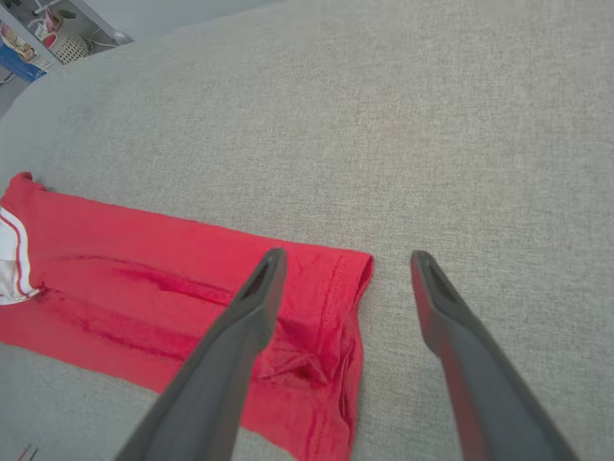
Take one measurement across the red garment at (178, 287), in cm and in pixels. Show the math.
True size ≈ 12.2 cm
Endpoints: (154, 390), (194, 222)
Size in pixels = √((194 - 154)² + (390 - 222)²) = 173 px
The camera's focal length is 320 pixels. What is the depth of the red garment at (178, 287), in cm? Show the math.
Distance = focal length · true size / size in pixels = 320 · 12.2 / 173 = 22.6 cm
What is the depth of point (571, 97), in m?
0.188
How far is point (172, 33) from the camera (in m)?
0.401
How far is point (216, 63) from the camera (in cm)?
32.4
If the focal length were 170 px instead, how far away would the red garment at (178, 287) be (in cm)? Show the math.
Distance = focal length · true size / size in pixels = 170 · 12.2 / 173 = 12.0 cm
